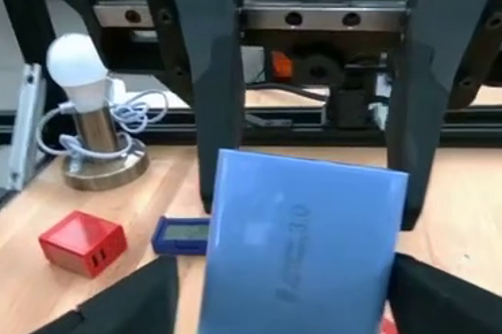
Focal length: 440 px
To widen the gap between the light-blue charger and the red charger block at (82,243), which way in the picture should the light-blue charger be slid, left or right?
right
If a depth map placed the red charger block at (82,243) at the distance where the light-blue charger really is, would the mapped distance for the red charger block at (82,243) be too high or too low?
too low
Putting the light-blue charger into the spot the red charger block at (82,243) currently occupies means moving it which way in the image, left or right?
left
